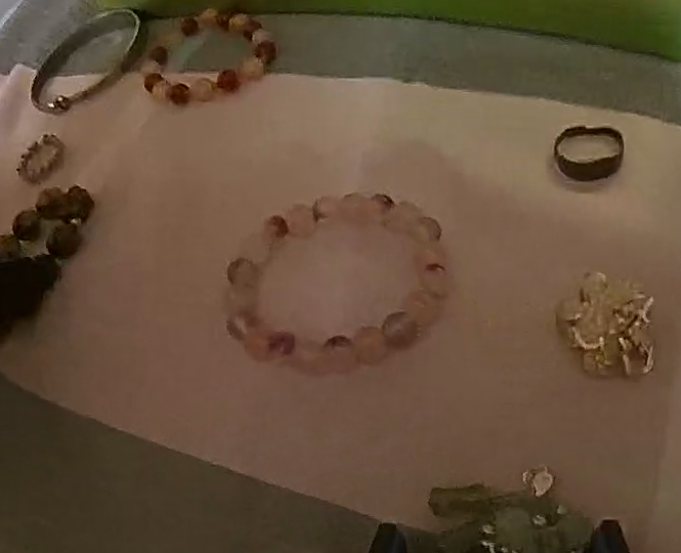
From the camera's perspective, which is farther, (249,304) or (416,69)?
(416,69)

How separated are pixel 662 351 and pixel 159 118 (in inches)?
7.51

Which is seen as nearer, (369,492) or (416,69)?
(369,492)

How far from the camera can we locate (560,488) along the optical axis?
12.2cm

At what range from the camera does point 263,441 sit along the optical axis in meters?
0.148

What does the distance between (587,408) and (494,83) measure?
0.365 ft

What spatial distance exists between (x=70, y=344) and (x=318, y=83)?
117 millimetres

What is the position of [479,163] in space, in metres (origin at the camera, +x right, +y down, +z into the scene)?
(0.038, -0.033, 0.175)

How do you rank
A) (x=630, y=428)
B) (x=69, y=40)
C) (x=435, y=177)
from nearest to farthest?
(x=630, y=428) → (x=435, y=177) → (x=69, y=40)

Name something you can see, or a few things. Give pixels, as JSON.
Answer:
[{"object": "pink bead bracelet", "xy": [337, 298]}, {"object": "dark ring", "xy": [589, 154]}]

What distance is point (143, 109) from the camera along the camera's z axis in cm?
23.7

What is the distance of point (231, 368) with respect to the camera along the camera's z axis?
6.35 inches

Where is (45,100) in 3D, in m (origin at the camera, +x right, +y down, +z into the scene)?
(-0.142, -0.085, 0.268)

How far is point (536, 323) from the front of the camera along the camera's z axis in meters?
0.144

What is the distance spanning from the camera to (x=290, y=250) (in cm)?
17.6

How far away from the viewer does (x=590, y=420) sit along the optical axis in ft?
0.421

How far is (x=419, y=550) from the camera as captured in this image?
124 mm

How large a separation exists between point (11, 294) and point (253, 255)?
0.275 ft
